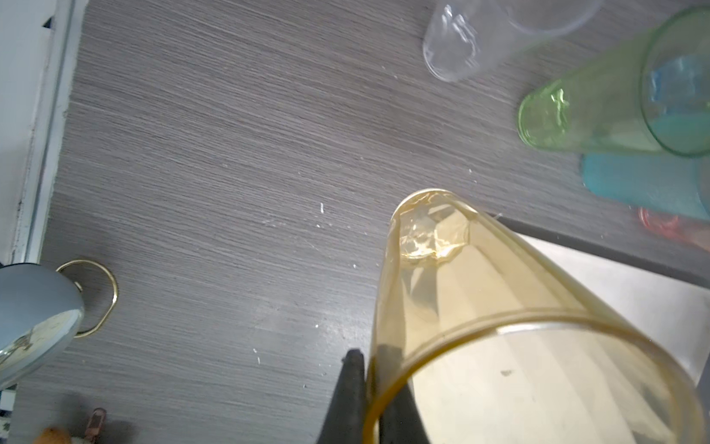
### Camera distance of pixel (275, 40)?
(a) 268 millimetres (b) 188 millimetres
a

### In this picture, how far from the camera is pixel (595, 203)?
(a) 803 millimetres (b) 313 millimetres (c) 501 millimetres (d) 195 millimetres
b

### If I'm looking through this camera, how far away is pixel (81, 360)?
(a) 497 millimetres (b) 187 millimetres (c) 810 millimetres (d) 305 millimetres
d

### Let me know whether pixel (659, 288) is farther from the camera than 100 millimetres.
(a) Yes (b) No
a

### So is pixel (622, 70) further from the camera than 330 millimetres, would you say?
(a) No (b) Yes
a

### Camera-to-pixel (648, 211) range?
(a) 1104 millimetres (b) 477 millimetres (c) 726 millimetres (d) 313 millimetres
d

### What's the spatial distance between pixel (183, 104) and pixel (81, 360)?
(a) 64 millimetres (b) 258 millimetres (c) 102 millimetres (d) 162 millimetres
b

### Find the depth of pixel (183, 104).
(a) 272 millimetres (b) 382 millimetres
a

